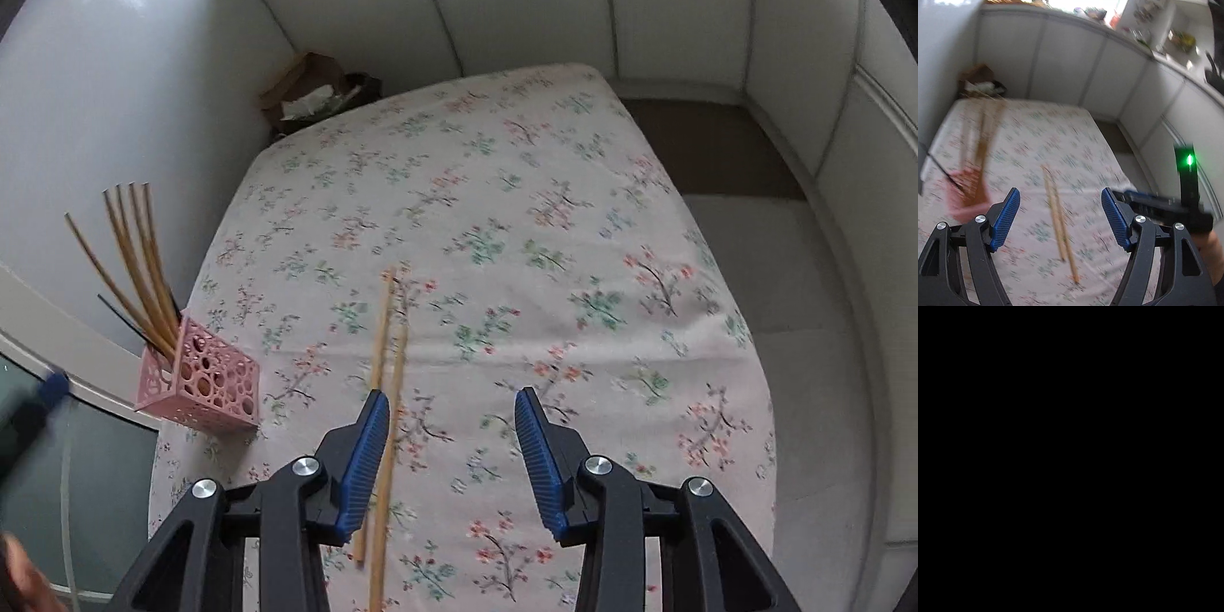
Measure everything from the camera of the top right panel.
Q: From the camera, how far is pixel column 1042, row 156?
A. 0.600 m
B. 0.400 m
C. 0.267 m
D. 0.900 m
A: B.
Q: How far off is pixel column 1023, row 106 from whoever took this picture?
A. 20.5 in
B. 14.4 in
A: A.
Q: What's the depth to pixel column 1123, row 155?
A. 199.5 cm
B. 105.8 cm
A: B.
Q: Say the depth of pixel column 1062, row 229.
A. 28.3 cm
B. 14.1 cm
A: A.
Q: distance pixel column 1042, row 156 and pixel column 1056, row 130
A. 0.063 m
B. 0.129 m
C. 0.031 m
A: B.
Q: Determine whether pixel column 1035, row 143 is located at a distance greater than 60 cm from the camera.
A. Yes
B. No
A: B.
